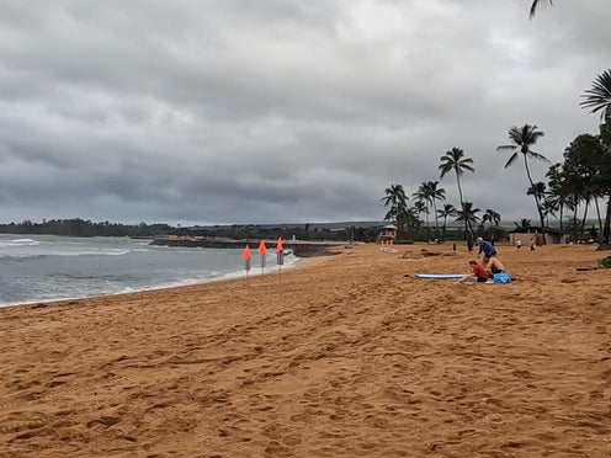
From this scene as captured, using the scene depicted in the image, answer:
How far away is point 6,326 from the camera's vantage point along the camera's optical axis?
12016 millimetres

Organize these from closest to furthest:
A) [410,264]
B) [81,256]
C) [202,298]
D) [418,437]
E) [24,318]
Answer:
[418,437]
[24,318]
[202,298]
[410,264]
[81,256]

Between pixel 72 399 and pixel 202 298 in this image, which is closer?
pixel 72 399

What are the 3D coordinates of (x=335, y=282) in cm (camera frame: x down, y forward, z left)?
(176, 2166, -87)

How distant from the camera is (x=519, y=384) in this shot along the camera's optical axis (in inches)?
256

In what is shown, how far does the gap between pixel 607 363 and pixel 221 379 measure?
4.01 m

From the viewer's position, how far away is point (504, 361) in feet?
24.7

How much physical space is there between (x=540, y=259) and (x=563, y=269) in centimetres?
980

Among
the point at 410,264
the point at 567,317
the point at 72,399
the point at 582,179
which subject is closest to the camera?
the point at 72,399

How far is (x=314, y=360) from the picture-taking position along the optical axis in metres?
8.02

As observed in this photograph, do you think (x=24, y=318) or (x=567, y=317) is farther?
(x=24, y=318)

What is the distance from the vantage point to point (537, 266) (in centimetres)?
2812

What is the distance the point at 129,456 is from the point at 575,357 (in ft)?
17.0

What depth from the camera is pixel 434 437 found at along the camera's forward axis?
198 inches

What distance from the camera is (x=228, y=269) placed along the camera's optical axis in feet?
142

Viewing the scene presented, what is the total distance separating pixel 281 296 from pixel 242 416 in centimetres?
1156

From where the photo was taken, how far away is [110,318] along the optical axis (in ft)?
42.6

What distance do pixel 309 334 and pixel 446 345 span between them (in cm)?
227

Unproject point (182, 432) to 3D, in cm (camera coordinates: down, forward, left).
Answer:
(167, 520, 102)

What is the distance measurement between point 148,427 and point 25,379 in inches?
104

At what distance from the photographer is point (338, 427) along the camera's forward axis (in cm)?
529

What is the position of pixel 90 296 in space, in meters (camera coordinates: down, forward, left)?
(2.36, 21.27, 7.49)

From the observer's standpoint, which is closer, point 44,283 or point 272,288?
point 272,288
